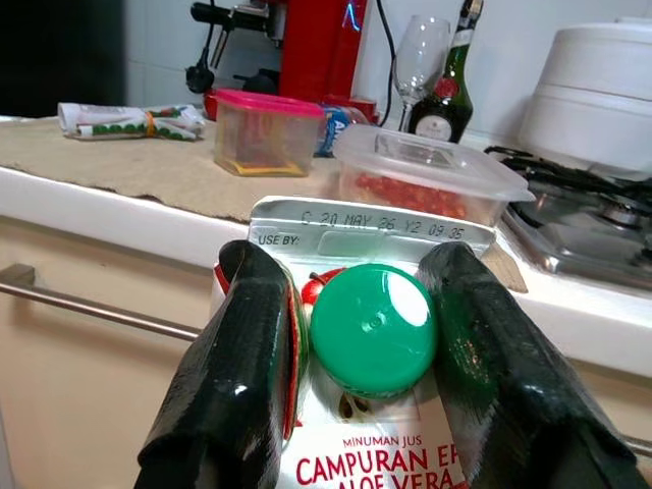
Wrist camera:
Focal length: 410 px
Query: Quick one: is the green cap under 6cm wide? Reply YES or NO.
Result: YES.
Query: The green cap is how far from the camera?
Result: The green cap sits about 8.1cm away.
